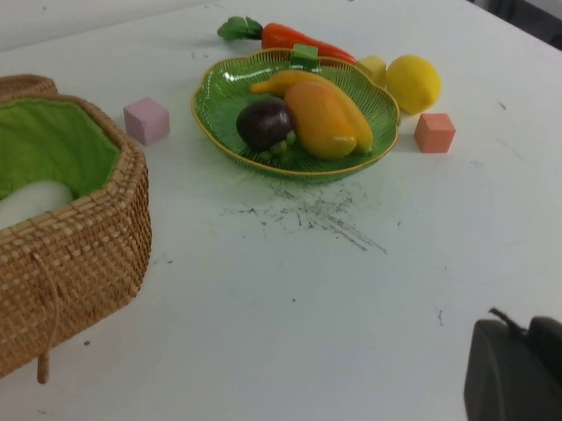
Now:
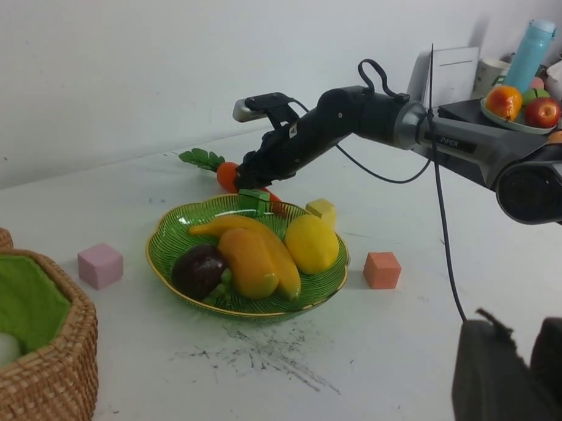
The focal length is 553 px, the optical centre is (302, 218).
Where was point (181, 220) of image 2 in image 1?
[226, 76]
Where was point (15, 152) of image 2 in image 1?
[52, 1]
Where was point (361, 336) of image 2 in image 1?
[410, 199]
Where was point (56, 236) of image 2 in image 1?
[100, 90]
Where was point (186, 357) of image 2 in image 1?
[234, 213]
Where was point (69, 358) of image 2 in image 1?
[122, 203]
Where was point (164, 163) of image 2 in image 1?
[206, 17]
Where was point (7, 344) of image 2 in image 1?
[59, 192]
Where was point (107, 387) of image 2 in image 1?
[159, 237]
